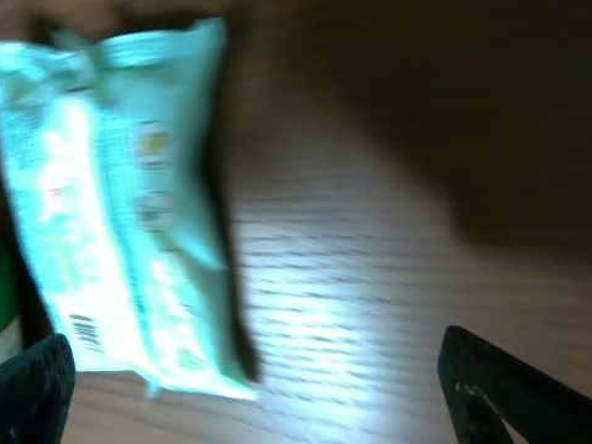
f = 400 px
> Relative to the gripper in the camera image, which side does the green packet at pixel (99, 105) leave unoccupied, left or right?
Right
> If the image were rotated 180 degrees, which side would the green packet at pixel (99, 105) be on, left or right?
Right
